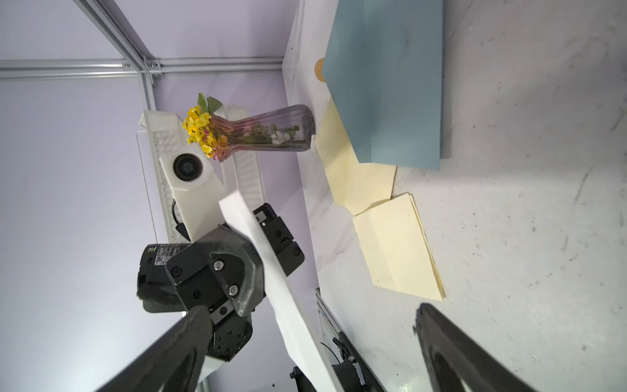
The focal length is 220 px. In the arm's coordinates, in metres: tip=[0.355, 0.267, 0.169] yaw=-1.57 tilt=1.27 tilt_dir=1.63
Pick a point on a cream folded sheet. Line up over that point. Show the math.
Cream folded sheet: pixel (396, 244)
Going straight down, the gripper lands at: (550, 241)
Error right in the picture ≈ -0.111 m
Error up in the picture ≈ -0.096 m
Picture right, in the arm's axes = (cos(yaw), sin(yaw)) = (cos(-1.57), sin(-1.57)) = (0.001, -1.000)
Picture up, in the arm's axes = (-sin(yaw), cos(yaw)) = (1.000, 0.001)
Move = error right · picture right + error up · picture up = -0.111 · (0.001, -1.000) + (-0.096) · (1.000, 0.001) = (-0.096, 0.111) m
Goal = tip + move = (0.355, 0.267) + (-0.096, 0.111) = (0.259, 0.378) m
Length of the move = √((-0.096)² + 0.111²) = 0.147 m
Lined up before moving (within 0.02 m)? 0.147 ≥ 0.02, so no
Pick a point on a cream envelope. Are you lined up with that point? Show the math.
Cream envelope: pixel (353, 173)
Going straight down, the gripper lands at: (550, 241)
Error right in the picture ≈ -0.234 m
Error up in the picture ≈ -0.061 m (measured parallel to the ground, though from here the point appears above the landing spot)
Picture right, in the arm's axes = (cos(yaw), sin(yaw)) = (cos(-1.57), sin(-1.57)) = (0.001, -1.000)
Picture up, in the arm's axes = (-sin(yaw), cos(yaw)) = (1.000, 0.001)
Move = error right · picture right + error up · picture up = -0.234 · (0.001, -1.000) + (-0.061) · (1.000, 0.001) = (-0.061, 0.234) m
Goal = tip + move = (0.355, 0.267) + (-0.061, 0.234) = (0.294, 0.501) m
Length of the move = √((-0.061)² + 0.234²) = 0.242 m
Lined up (within 0.02 m)? 0.242 ≥ 0.02, so no
